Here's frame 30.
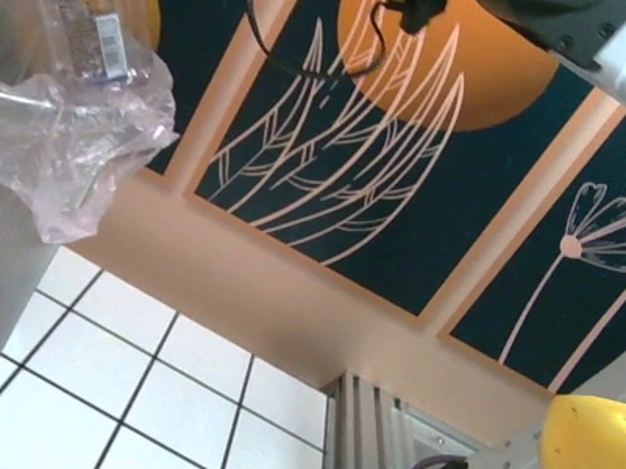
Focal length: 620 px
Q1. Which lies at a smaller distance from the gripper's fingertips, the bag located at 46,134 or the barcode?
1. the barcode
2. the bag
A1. 2. the bag

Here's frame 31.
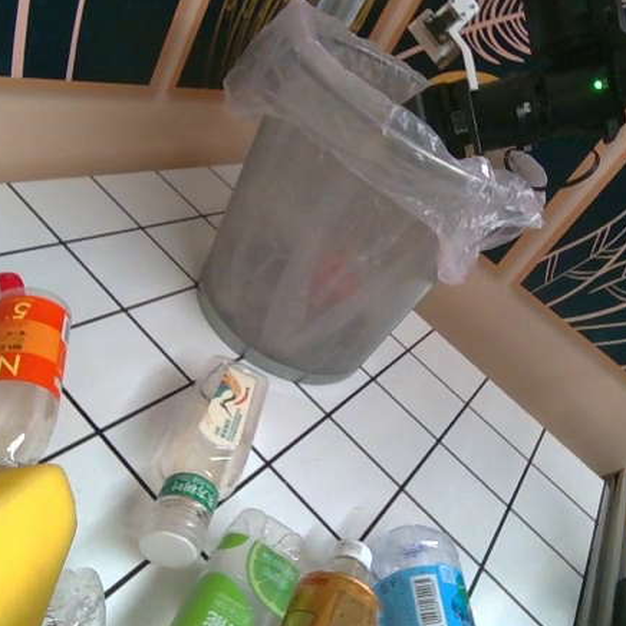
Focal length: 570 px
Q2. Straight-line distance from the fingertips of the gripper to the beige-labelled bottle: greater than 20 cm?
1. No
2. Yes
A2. 2. Yes

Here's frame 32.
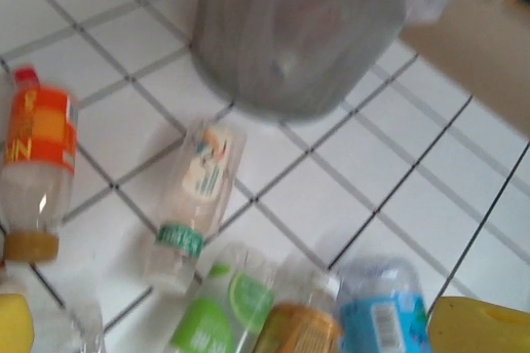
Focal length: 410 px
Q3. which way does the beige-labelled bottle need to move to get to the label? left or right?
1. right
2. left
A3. 2. left

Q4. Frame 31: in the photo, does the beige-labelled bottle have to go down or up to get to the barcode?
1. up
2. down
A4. 2. down

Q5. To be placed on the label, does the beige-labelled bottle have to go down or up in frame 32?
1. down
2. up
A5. 2. up

